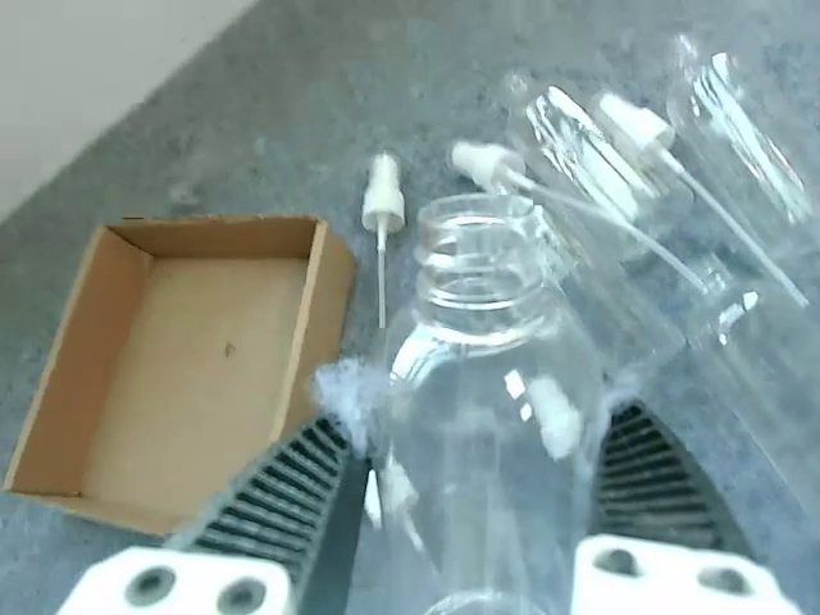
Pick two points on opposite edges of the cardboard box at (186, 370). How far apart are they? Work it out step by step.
True span ≈ 15.8 cm
Edges: (131, 527), (241, 218)
Span in the image = √((241 - 131)² + (527 - 218)²) = 328 px
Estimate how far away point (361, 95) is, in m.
0.358
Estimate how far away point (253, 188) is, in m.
0.363
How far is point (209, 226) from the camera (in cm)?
31.4
